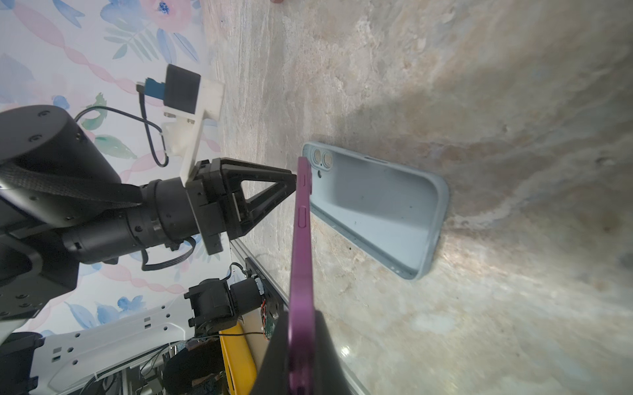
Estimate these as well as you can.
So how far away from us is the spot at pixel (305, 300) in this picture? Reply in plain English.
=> The camera is separated from the spot at pixel (305, 300) by 70 millimeters.
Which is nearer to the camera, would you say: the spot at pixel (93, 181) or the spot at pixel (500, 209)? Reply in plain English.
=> Of the spot at pixel (93, 181) and the spot at pixel (500, 209), the camera is closer to the spot at pixel (500, 209).
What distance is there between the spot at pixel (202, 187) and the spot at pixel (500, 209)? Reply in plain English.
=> The spot at pixel (500, 209) lies at a distance from the spot at pixel (202, 187) of about 194 millimeters.
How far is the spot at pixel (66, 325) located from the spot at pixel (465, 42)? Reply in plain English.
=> The straight-line distance between the spot at pixel (66, 325) and the spot at pixel (465, 42) is 909 millimeters.
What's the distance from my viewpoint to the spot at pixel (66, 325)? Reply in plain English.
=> The spot at pixel (66, 325) has a depth from the camera of 569 millimeters.
